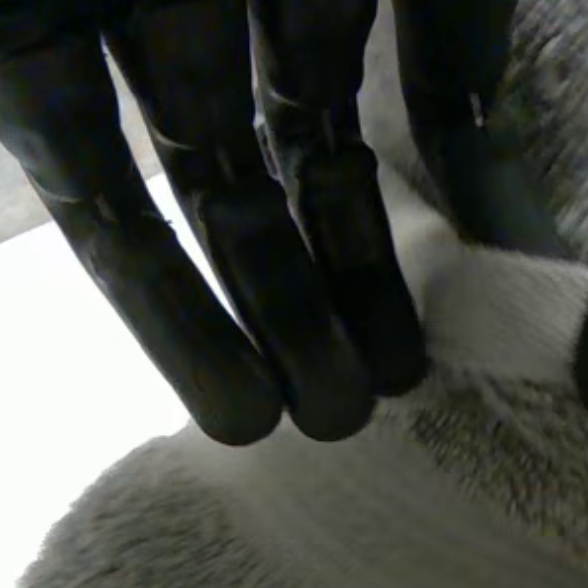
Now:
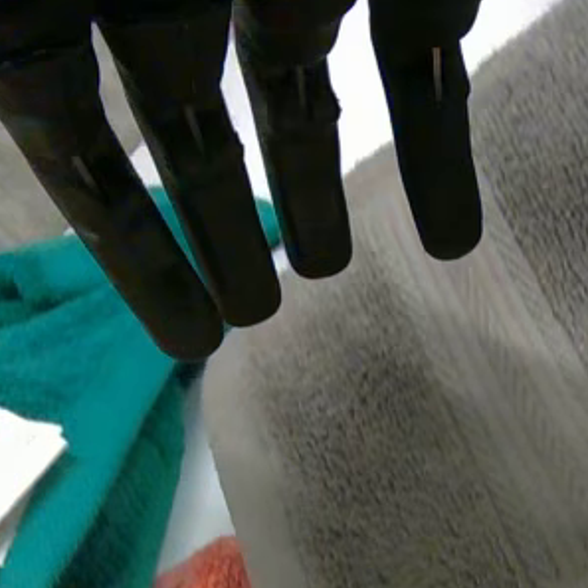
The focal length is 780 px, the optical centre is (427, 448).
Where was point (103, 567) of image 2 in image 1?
out of view
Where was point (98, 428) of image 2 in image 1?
out of view
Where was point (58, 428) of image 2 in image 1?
out of view
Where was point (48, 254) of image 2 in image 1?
out of view
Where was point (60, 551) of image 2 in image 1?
out of view
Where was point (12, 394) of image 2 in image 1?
out of view
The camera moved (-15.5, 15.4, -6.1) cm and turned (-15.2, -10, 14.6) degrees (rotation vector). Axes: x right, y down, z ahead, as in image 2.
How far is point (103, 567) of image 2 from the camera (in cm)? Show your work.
Match in image 1: out of view, so can't triangulate
Estimated depth ~ 22.9 cm
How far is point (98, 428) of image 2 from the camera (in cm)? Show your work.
Match in image 1: out of view, so can't triangulate
Estimated depth ~ 23.1 cm
